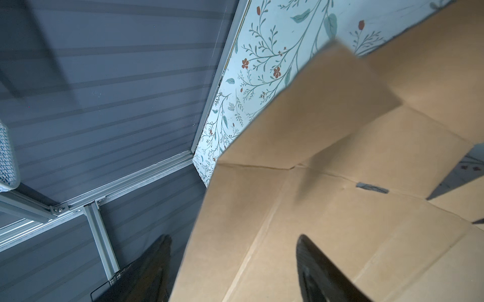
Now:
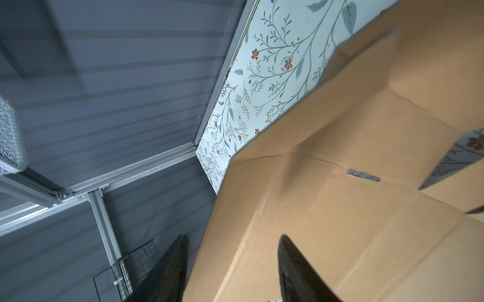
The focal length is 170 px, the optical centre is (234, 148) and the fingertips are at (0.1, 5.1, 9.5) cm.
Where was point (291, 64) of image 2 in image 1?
[279, 72]
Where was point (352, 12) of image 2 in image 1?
[333, 22]
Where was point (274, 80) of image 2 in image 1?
[264, 88]
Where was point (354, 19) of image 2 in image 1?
[335, 29]
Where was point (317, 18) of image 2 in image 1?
[301, 29]
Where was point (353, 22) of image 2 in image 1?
[334, 32]
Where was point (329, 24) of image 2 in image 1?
[313, 34]
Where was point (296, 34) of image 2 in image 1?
[282, 44]
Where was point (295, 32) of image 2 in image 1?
[281, 42]
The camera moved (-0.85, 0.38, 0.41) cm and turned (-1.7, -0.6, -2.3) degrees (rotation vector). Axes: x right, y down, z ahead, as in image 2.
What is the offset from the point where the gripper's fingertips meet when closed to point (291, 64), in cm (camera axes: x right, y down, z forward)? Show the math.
Match in image 1: (279, 72)
Lens distortion: small
With the camera's turn undone = (279, 72) rotated by (1.7, 0.6, 2.3) degrees = (285, 68)
Parallax in x = 285 - 291 = -6 px, too small to triangulate
Depth by eye: about 26.5 cm
Right of the camera: about 8.9 cm
Down from the camera: about -12.3 cm
From the fingertips = (right, down, depth) - fingertips = (8.9, -12.3, 26.5) - (0.1, 5.1, 9.5) = (8.8, -17.4, 17.0) cm
Is that point where the fingertips would close? no
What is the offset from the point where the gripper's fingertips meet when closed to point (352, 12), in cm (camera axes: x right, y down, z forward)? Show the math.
Match in image 1: (333, 22)
Lens distortion: small
With the camera's turn undone = (333, 22) rotated by (1.7, 0.6, 2.3) degrees = (343, 17)
Parallax in x = 343 - 352 = -9 px, too small to triangulate
Depth by eye: about 18.9 cm
Right of the camera: about 13.2 cm
Down from the camera: about -14.2 cm
From the fingertips = (right, down, depth) - fingertips = (13.2, -14.2, 18.9) - (0.1, 5.1, 9.5) = (13.1, -19.3, 9.4) cm
Is that point where the fingertips would close? no
